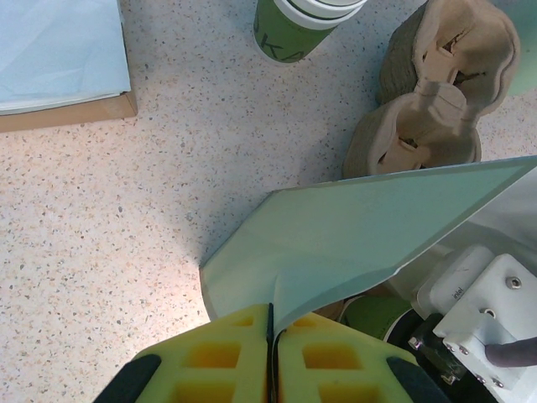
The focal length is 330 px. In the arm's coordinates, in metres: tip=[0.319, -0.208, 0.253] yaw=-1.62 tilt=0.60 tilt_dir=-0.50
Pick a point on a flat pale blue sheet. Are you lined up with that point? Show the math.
Flat pale blue sheet: at (59, 50)
Going straight down, the gripper lands at: (205, 249)
Gap right in the image: about -0.117 m
Gap up in the image: about 0.157 m
Image right, in the arm's axes = (cos(yaw), sin(yaw)) = (cos(-1.62), sin(-1.62)) = (-0.049, -0.999)
Image up, in the arm's axes = (-sin(yaw), cos(yaw)) = (0.999, -0.049)
Move = gap right * image right + gap up * image up = -0.117 * (-0.049, -0.999) + 0.157 * (0.999, -0.049) = (0.163, 0.109) m
Target = tip + move = (0.319, -0.208) + (0.163, 0.109) = (0.482, -0.099) m
Distance to move = sqrt(0.163^2 + 0.109^2) = 0.196 m
Lined up (within 0.02 m)? 0.196 >= 0.02, so no
